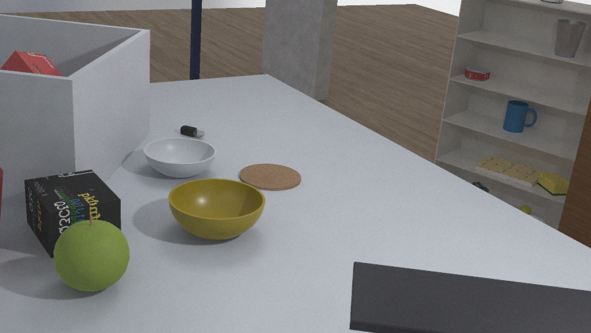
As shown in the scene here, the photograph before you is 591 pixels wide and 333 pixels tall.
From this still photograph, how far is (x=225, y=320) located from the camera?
70.0 centimetres

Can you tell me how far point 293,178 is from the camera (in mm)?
1028

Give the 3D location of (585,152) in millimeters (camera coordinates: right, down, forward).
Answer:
(741, -35, 1825)

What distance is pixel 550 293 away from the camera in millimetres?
542

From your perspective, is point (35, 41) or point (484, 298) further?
point (35, 41)

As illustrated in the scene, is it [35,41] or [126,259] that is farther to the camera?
[35,41]

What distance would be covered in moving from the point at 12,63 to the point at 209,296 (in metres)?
0.478

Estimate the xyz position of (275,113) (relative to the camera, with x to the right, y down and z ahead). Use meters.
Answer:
(-0.037, -0.096, 1.309)

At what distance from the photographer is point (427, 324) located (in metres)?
0.490

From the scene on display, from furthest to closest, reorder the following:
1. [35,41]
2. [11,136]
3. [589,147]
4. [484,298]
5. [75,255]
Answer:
1. [589,147]
2. [35,41]
3. [11,136]
4. [75,255]
5. [484,298]

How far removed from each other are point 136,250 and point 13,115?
0.220 metres

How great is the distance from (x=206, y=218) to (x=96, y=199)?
12.3 centimetres

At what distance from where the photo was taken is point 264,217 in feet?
3.004

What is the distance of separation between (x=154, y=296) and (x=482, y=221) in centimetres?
46.0

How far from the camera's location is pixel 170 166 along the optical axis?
0.972 metres

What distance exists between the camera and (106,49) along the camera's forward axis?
1.103 meters

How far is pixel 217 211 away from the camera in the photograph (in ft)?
2.959

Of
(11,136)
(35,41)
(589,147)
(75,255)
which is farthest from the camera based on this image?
(589,147)

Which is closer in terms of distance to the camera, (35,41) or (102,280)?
(102,280)

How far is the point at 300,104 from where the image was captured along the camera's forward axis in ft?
4.522

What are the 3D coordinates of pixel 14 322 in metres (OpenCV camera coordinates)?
(-0.264, 0.146, 0.669)

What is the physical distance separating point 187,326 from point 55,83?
0.331 m

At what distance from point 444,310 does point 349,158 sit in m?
0.633
